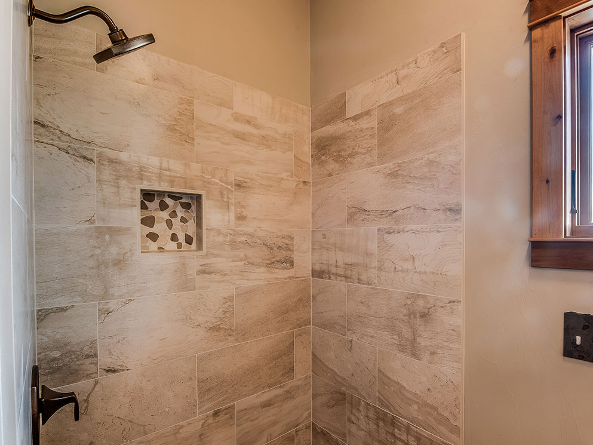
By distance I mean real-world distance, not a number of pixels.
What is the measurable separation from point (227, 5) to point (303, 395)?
1.94 m

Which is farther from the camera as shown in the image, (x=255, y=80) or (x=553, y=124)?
(x=255, y=80)

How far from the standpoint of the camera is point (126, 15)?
119 centimetres

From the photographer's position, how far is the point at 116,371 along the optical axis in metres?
1.15

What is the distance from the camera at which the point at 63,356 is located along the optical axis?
104 cm

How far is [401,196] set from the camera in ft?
4.45

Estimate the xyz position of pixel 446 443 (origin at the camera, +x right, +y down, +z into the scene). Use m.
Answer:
(0.54, 0.79, 1.19)

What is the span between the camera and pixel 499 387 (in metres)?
1.08

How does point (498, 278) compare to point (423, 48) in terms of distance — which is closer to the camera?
point (498, 278)

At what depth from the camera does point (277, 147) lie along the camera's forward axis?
1.64 metres

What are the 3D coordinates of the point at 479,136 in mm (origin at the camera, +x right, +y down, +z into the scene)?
(620, -293, 1132)

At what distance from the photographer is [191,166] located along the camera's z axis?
4.43ft

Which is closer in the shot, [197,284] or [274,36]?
[197,284]

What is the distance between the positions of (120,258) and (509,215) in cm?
132

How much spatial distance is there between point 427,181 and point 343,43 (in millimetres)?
849

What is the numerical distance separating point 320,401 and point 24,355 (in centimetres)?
154

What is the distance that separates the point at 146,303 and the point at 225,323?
0.36 metres

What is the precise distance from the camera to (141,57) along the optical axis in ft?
4.00

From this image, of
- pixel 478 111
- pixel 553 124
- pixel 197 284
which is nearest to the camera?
pixel 553 124

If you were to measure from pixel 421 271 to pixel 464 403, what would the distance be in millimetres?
466

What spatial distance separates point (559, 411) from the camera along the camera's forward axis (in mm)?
964

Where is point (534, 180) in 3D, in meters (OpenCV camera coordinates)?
(0.70, -0.13, 1.00)

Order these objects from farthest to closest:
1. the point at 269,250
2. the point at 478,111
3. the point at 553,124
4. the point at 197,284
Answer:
the point at 269,250, the point at 197,284, the point at 478,111, the point at 553,124
